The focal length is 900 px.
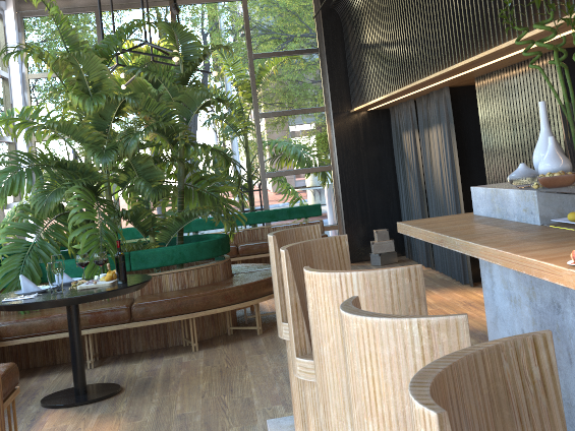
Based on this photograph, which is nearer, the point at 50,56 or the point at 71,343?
the point at 71,343

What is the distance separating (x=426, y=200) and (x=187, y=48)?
3569 mm

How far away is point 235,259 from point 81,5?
12.8ft

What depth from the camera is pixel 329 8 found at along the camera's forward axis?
12.1 m

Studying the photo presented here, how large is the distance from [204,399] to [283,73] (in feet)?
23.1

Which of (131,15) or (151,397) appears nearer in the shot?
(151,397)

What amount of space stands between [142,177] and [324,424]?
5.94 m

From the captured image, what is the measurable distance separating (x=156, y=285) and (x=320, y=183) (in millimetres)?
4826

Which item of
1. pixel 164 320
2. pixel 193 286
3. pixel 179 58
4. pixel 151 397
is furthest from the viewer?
pixel 179 58

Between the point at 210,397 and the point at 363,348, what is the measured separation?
432 cm

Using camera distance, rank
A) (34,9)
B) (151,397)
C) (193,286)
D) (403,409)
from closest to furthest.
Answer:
(403,409)
(151,397)
(193,286)
(34,9)

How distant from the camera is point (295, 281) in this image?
142 inches

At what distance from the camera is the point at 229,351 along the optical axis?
7.48 metres

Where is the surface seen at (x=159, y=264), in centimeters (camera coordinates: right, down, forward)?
(-108, 41, 797)

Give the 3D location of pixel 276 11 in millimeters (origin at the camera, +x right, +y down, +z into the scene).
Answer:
(-167, -2795, 12262)

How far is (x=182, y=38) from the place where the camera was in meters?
8.71

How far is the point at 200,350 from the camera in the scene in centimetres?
769

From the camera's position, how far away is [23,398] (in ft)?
22.3

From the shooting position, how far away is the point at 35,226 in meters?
8.04

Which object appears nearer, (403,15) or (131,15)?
(403,15)

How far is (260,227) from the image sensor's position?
1221cm

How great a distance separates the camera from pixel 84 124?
8.66m

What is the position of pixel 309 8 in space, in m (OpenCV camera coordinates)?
(0.29, -2.85, 12.29)
